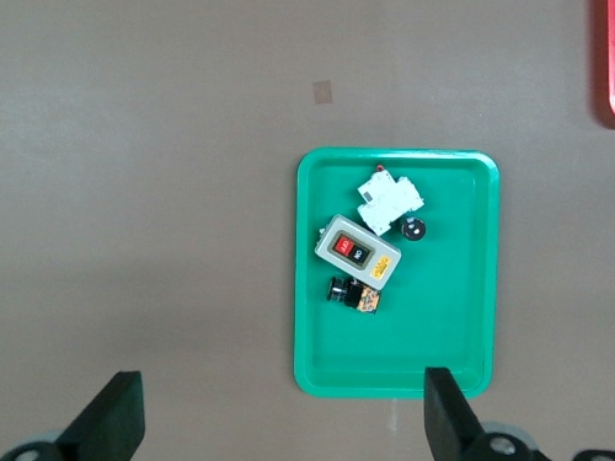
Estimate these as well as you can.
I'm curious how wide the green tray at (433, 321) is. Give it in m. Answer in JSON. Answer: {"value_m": 0.261}
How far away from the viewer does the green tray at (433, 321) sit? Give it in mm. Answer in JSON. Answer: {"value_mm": 652}
